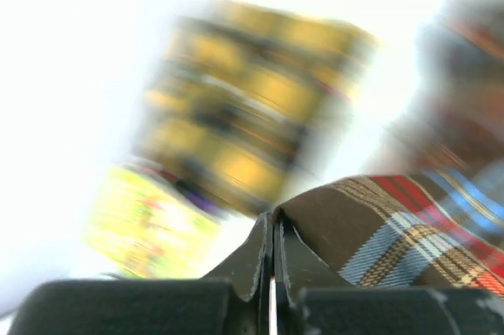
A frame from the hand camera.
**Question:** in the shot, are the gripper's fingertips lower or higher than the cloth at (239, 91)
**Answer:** Lower.

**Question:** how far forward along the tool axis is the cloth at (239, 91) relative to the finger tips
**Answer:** 30.2 centimeters.

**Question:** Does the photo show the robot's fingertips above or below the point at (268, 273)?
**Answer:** Above.

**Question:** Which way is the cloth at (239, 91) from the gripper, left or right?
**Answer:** Left.

